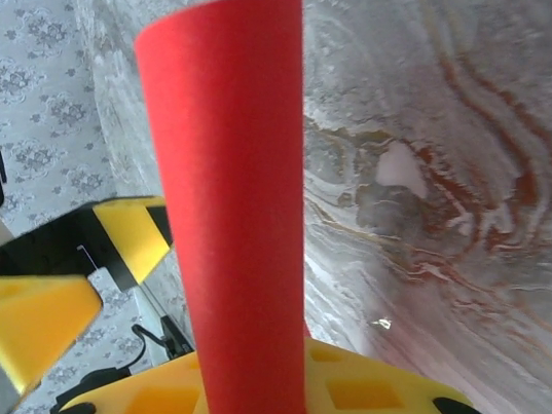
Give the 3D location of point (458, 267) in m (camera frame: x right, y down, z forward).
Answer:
(0.060, 0.020, 0.133)

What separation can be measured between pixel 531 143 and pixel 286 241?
89 millimetres

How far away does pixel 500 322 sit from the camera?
12.7cm

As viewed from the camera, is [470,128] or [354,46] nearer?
[470,128]

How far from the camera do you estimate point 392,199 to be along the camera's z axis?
14.9 centimetres

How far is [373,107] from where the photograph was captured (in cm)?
14.3

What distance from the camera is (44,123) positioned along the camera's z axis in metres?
0.571

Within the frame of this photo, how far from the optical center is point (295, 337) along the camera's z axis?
50 mm

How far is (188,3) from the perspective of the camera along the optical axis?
23.5 centimetres

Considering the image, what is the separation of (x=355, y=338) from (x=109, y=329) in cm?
64.8

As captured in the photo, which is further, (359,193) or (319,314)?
(319,314)

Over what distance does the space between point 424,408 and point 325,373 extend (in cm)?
1.7

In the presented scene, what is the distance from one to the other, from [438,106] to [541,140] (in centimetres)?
3.0

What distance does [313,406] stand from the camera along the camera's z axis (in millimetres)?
62

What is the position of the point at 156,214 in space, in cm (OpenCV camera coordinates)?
(-7.2, 0.4, 24.0)

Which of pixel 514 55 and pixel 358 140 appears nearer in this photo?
pixel 514 55

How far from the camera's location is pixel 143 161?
0.426 meters

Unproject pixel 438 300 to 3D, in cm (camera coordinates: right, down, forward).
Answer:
(5.8, 3.3, 14.5)

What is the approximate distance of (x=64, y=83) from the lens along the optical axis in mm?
571

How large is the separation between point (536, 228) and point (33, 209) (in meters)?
0.652

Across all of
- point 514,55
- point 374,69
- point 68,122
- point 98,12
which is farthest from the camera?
point 68,122

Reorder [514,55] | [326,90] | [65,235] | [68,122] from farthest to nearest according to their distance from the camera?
[68,122] > [65,235] > [326,90] > [514,55]

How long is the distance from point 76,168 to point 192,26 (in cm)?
65.8
